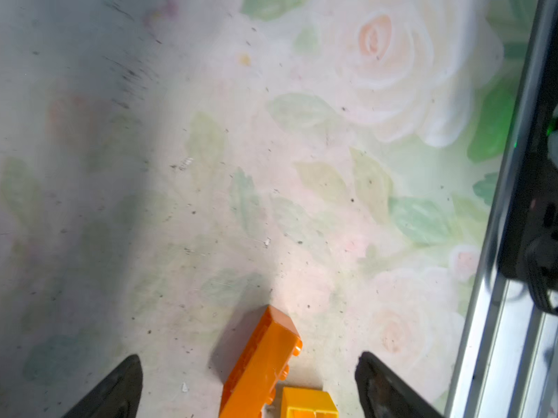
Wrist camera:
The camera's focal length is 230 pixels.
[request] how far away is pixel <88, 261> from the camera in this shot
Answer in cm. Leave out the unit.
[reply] 15.1
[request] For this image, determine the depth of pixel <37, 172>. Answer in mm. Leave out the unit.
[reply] 151
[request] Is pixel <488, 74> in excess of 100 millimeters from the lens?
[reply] yes
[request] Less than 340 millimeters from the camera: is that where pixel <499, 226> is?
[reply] yes
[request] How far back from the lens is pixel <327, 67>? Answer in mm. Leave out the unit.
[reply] 186
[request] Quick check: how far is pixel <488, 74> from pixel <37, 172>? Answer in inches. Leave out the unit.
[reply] 13.2
